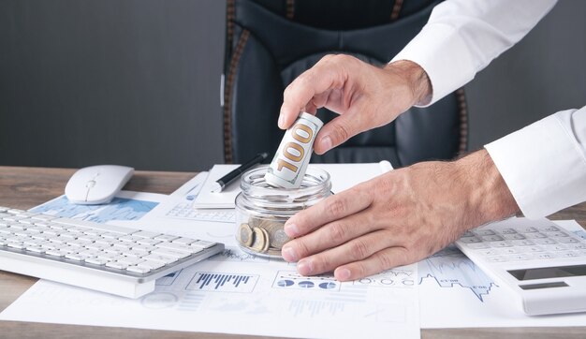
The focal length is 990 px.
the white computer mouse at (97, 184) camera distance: 123.0 cm
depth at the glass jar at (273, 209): 99.5 cm
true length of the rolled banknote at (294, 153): 8.0 cm
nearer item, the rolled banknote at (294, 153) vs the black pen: the rolled banknote
